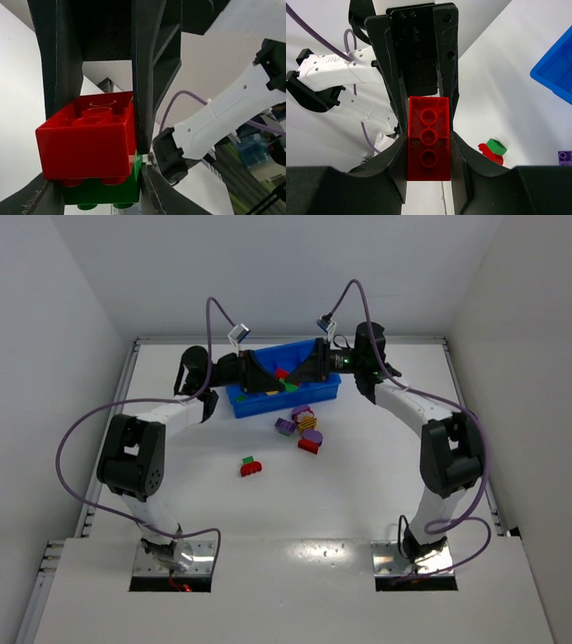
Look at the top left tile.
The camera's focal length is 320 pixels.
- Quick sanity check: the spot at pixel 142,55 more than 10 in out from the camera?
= No.
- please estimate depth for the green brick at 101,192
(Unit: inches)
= 5.0
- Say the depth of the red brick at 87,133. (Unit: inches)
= 4.2
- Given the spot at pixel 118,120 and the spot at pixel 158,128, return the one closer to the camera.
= spot at pixel 118,120
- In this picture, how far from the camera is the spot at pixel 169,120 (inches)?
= 38.1
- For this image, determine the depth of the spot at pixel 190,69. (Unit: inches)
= 33.5
